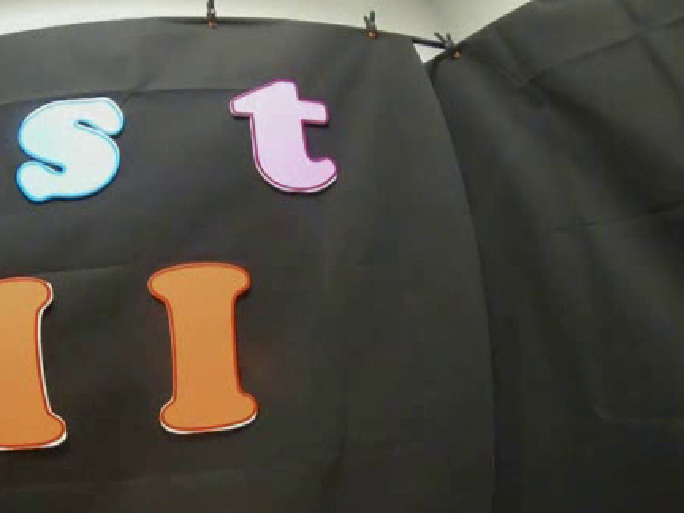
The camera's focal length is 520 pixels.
The estimated depth of the surface at (189, 398) from the camera is 30.1 inches.
The scene depth at the surface at (146, 288) is 31.2 inches.
Of the surface at (29, 193) and the surface at (233, 154), the more remote from the camera is the surface at (233, 154).
Measured from the camera, the surface at (575, 442) is 30.4 inches away.
From the viewpoint of this photo, the surface at (119, 30) is 36.7 inches away.
The Euclidean distance from the surface at (233, 154) to the surface at (575, 442) measures 33.1 inches.
